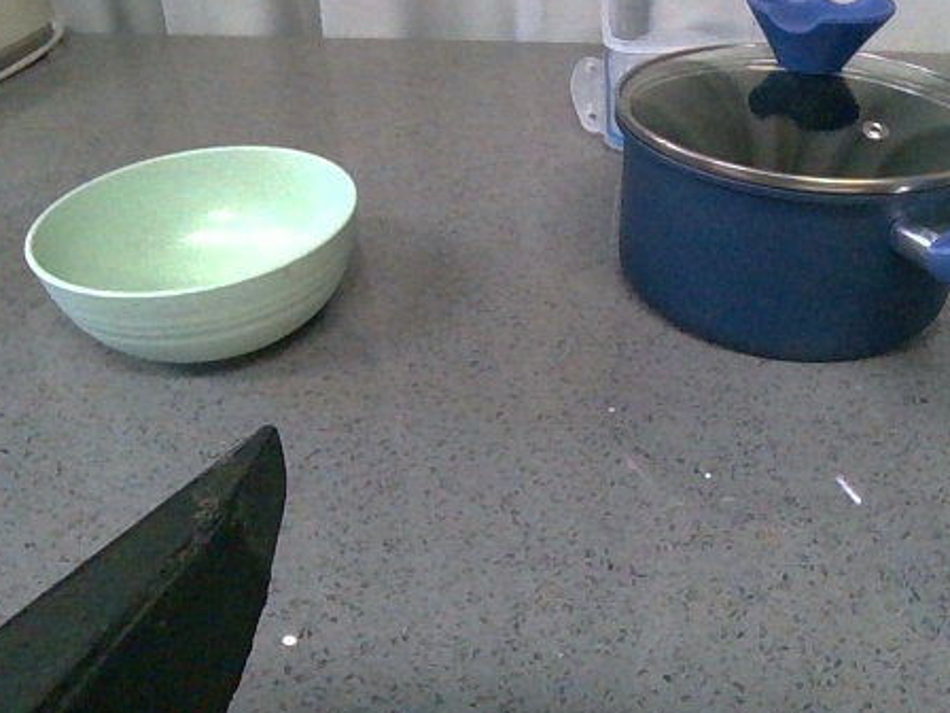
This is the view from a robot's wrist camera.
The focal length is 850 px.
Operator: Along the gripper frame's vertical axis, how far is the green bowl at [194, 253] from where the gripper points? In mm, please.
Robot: Down by 138 mm
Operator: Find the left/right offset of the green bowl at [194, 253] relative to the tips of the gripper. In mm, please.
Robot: Left by 186 mm
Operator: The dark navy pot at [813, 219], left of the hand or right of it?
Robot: Right
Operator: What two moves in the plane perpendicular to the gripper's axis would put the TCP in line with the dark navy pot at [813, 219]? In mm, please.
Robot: Right by 93 mm / down by 79 mm
